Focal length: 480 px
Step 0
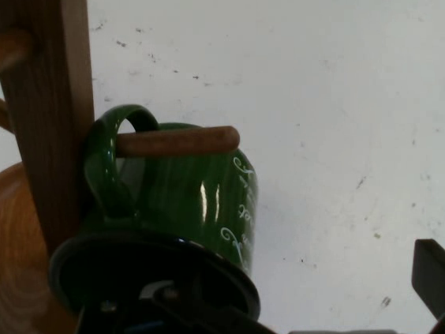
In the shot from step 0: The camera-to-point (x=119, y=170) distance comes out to eight inches.
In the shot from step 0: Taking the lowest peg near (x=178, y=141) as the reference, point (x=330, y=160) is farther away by nine inches.
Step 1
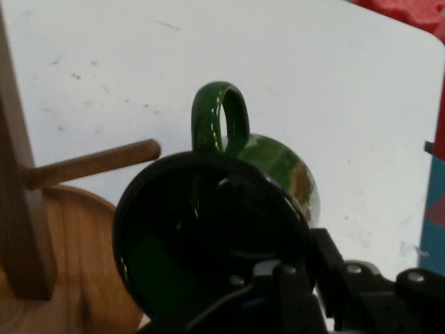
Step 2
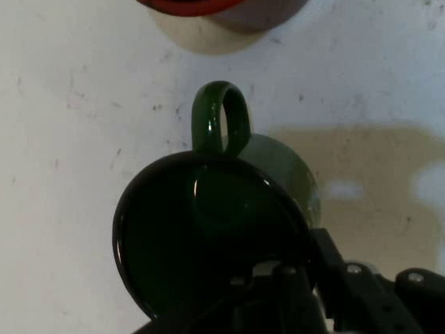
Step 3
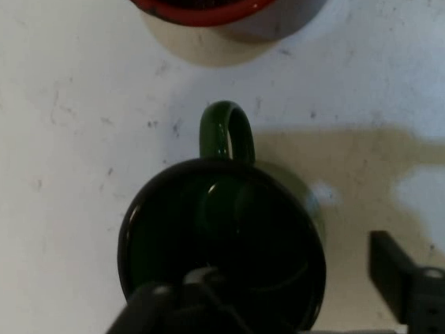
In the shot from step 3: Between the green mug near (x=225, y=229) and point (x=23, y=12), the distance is eight inches.
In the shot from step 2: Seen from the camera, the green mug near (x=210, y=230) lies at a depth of nine inches.
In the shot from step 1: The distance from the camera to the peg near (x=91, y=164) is eight inches.
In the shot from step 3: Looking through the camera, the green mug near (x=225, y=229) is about nine inches away.
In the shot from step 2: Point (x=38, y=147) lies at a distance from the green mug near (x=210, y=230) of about seven inches.
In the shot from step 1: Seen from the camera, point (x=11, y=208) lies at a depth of nine inches.
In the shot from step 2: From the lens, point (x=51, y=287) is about fifteen inches away.
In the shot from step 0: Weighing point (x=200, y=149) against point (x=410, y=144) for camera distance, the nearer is point (x=200, y=149).
